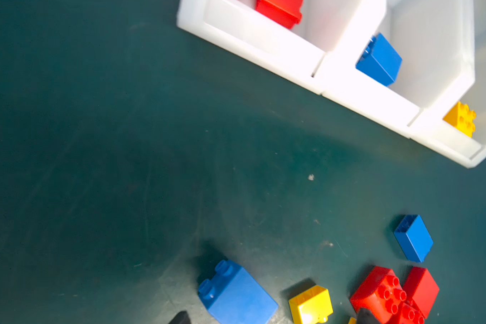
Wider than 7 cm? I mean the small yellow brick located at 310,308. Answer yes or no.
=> No
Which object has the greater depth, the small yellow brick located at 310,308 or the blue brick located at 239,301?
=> small yellow brick
